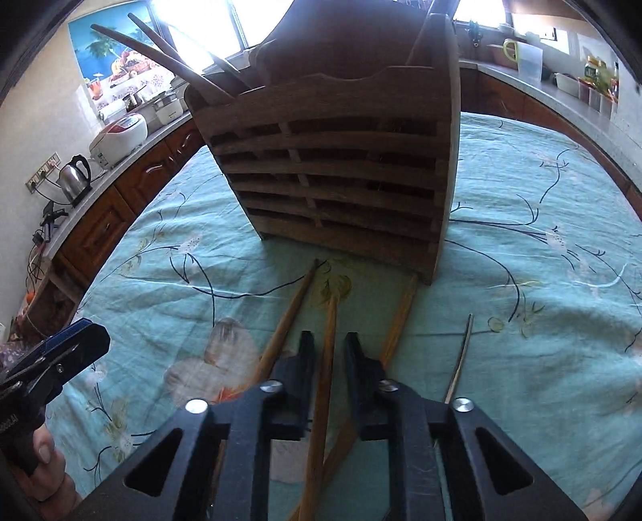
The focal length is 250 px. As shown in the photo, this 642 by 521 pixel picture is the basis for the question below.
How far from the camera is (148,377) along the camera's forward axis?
5.41 inches

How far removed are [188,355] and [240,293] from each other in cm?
5.8

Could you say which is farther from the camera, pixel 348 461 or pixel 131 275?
pixel 131 275

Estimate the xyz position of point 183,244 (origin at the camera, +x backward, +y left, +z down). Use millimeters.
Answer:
(-225, 148, -31)

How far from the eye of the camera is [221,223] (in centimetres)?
22.7

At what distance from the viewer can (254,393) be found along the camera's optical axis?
0.07 metres

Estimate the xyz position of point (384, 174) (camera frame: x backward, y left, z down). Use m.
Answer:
(-0.098, -0.025, -0.043)

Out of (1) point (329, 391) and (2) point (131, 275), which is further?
(2) point (131, 275)

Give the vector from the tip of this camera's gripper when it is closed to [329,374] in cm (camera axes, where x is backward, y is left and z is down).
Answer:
(1.4, -0.1, 1.3)

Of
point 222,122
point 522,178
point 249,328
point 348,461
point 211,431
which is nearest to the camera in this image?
point 211,431

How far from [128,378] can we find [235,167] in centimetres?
18.5

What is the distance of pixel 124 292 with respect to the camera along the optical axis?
206 mm

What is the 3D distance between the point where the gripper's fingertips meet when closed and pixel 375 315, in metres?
0.03

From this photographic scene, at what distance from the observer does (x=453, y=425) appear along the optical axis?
0.06 m

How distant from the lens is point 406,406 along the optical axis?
6.7 cm

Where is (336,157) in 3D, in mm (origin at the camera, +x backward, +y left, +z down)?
(-103, -5, -53)

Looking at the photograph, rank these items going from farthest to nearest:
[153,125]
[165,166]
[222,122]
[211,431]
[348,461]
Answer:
[153,125] → [165,166] → [222,122] → [348,461] → [211,431]

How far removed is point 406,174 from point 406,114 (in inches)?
1.07

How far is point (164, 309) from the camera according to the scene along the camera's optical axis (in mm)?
174

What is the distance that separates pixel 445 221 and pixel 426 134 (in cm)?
4.7

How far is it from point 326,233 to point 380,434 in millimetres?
116

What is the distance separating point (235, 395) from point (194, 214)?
0.730ft

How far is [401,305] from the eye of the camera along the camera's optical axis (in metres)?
0.13

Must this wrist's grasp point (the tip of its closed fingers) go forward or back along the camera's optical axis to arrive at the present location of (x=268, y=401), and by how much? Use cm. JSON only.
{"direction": "back", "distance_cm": 5.8}

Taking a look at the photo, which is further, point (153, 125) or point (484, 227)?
point (153, 125)

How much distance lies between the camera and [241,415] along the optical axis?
6.2 cm

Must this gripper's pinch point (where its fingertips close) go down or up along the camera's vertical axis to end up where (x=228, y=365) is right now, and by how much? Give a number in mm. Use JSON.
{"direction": "down", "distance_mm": 18}
